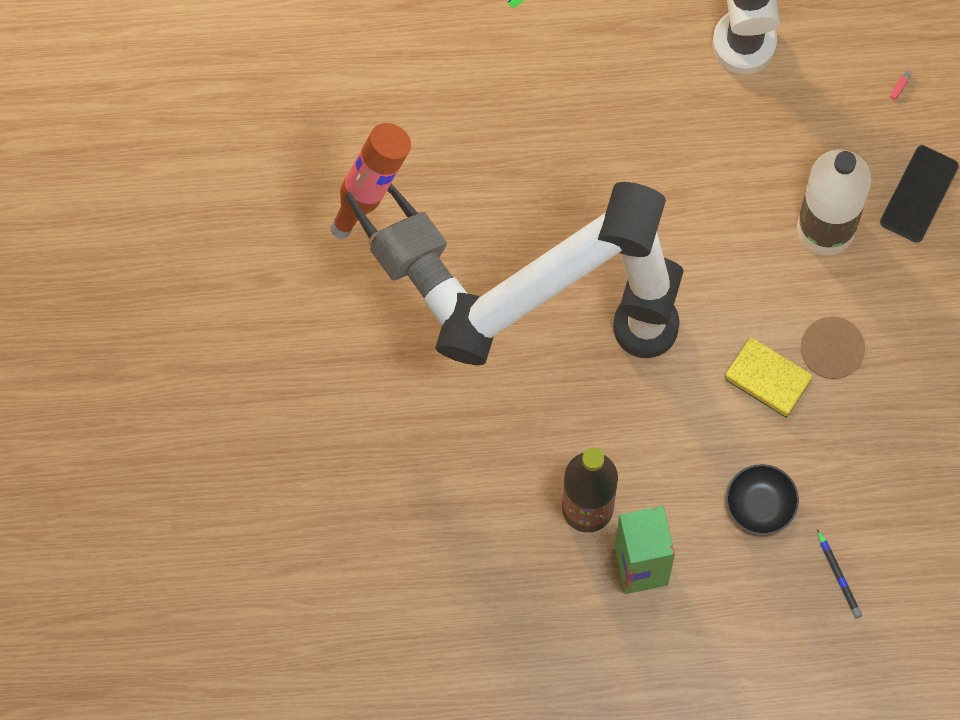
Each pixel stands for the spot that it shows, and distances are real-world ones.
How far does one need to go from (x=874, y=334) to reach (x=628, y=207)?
654 millimetres

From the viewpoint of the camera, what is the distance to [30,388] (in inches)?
215.51

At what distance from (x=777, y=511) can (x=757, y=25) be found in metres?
0.713

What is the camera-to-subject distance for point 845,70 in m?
5.605

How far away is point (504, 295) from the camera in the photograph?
200.91 inches

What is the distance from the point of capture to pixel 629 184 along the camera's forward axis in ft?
16.420

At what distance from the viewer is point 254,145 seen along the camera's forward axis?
219.48 inches

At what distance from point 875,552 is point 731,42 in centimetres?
79.9

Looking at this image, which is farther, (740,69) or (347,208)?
(740,69)

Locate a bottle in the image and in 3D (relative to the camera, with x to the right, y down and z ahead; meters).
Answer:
(589, 491), at (0.154, 0.185, 5.213)

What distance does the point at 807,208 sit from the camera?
5.395m

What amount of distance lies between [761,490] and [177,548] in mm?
859

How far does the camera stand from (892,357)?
17.991ft

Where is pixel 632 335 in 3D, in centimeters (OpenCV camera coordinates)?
(22.5, -3.6, 545.7)

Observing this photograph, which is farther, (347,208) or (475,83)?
(475,83)

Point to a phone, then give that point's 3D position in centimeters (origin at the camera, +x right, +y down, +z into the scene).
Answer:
(919,193), at (65.9, -24.9, 554.3)

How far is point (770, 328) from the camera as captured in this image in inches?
216.38

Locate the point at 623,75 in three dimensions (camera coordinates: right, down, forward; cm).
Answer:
(21.7, -43.1, 560.3)
